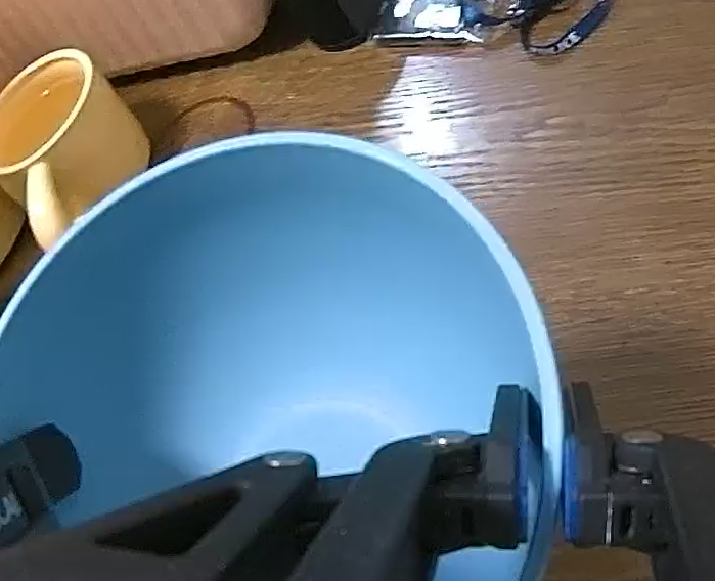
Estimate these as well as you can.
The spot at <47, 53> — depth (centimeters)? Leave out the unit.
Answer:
50.7
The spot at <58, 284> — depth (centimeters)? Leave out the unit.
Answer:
18.2
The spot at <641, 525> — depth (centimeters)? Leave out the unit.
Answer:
9.0
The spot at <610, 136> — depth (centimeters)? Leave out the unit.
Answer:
37.6
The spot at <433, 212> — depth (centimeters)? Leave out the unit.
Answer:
15.7
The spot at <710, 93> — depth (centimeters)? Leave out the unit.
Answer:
36.5
